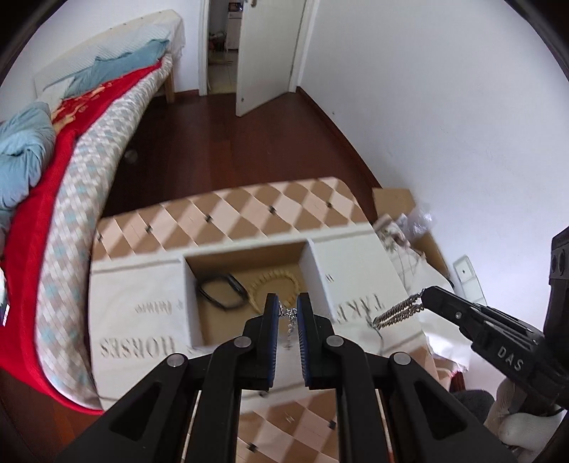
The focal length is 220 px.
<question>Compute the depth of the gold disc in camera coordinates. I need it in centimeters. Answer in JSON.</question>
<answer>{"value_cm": null}</answer>
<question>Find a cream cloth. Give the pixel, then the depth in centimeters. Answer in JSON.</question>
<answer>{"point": [142, 320], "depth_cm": 26.7}</answer>
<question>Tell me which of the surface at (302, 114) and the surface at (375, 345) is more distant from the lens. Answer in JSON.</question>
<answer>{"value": "surface at (302, 114)"}</answer>
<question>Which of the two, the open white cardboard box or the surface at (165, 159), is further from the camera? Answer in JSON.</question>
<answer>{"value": "surface at (165, 159)"}</answer>
